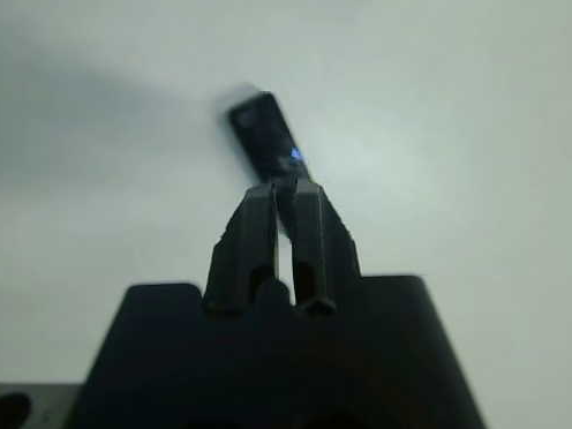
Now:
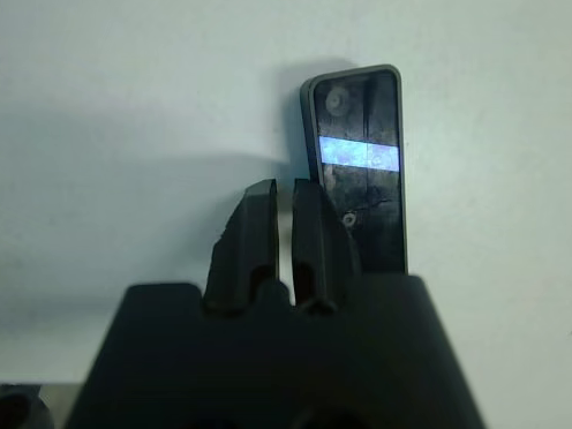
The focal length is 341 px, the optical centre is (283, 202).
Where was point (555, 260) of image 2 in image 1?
[449, 215]
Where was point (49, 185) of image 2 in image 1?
[151, 128]
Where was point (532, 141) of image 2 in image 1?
[436, 137]
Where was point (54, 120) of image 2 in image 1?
[161, 91]
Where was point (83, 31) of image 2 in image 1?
[186, 43]
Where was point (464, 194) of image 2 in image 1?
[393, 165]
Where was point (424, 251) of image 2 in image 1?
[366, 199]
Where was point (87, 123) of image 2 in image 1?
[179, 95]
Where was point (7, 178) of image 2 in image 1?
[128, 121]
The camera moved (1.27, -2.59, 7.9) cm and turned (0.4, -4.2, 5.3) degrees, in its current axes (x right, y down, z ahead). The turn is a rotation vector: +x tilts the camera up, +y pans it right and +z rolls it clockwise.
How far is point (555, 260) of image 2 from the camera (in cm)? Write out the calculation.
Match in image 1: (449, 215)
Lens distortion: small
Without the rotation = (449, 215) rotated by (-0.4, 4.2, -5.3) degrees = (482, 201)
Disparity in x = 482 - 555 = -73 px
Pixels from centre = 482 - 283 = 199 px
Depth = (focal length * move right - pixels from centre * move ahead) / disparity = (341 * 1.27 - 199 * 7.9) / (-73) = (433.07 - 1572.1) / (-73) = -1139.03 / (-73) = 15.6 cm
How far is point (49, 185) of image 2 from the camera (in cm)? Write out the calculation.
Match in image 1: (151, 128)
Lens distortion: small
Without the rotation = (151, 128) rotated by (-0.4, 4.2, -5.3) degrees = (173, 143)
Disparity in x = 173 - 49 = 124 px
Pixels from centre = 173 - 283 = -110 px
Depth = (focal length * move right - pixels from centre * move ahead) / disparity = (341 * 1.27 - (-110) * 7.9) / 124 = (433.07 - (-869)) / 124 = 1302.07 / 124 = 10.5 cm
